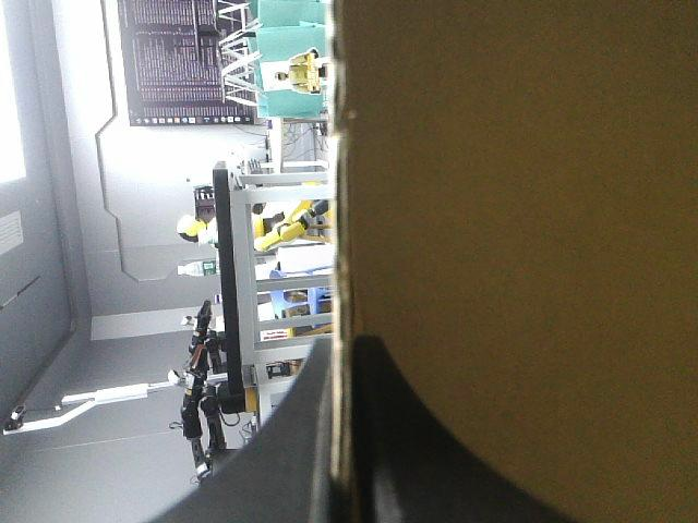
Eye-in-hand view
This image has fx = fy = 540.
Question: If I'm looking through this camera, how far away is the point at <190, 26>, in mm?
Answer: About 5743 mm from the camera.

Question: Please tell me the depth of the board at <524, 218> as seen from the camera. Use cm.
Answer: The board at <524, 218> sits about 14.5 cm away.

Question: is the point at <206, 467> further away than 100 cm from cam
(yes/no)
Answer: Yes

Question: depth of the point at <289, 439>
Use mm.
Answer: 77 mm from the camera.

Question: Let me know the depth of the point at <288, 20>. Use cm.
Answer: Estimated at 256.1 cm.

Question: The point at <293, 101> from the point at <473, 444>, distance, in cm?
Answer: That's roughly 283.1 cm.

